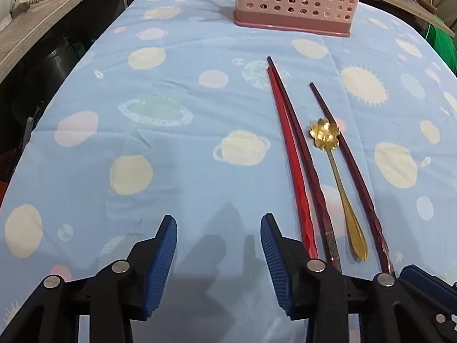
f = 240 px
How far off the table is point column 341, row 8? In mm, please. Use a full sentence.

Point column 341, row 8 is 46 mm above the table.

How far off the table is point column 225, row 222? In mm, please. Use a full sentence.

Measured up from the table, point column 225, row 222 is at 0 mm.

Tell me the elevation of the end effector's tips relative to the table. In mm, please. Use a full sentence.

The tool tip's height over the table is 27 mm.

